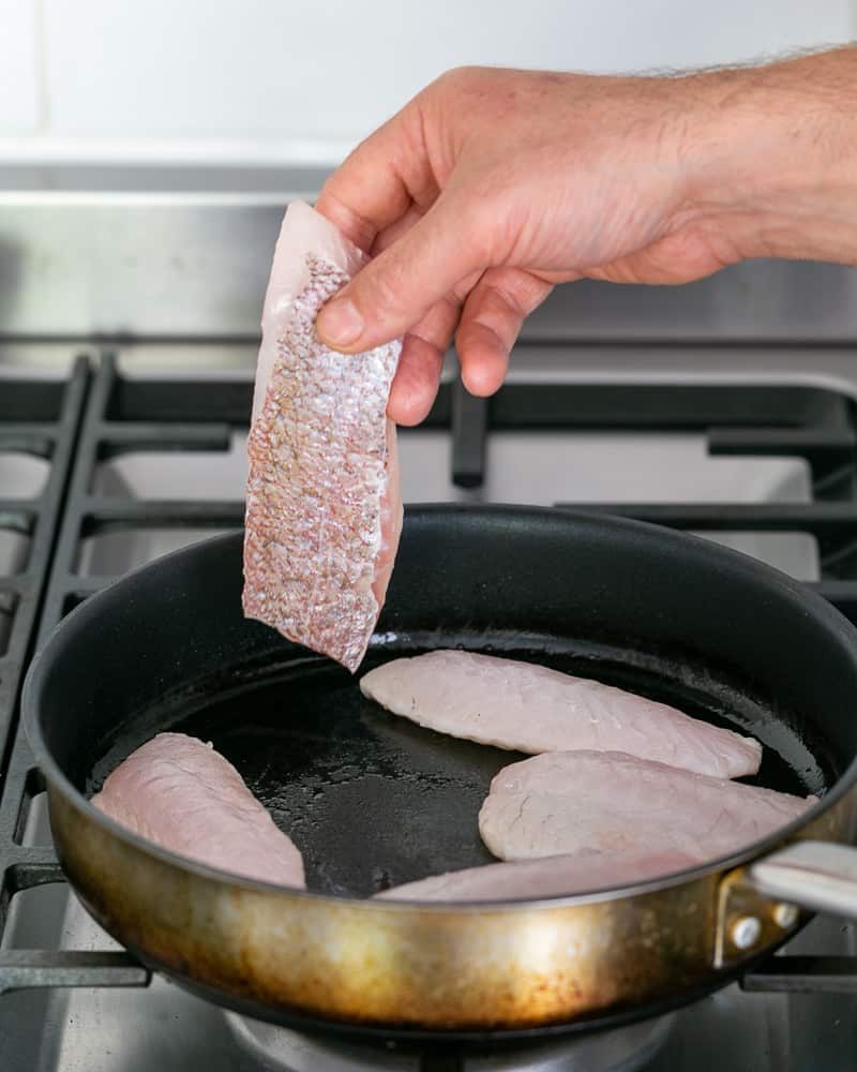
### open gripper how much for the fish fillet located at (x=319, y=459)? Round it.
About 5 centimetres.

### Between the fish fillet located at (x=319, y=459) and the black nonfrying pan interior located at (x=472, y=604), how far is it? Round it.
About 10 centimetres.

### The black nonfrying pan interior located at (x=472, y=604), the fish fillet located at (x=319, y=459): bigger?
The black nonfrying pan interior.

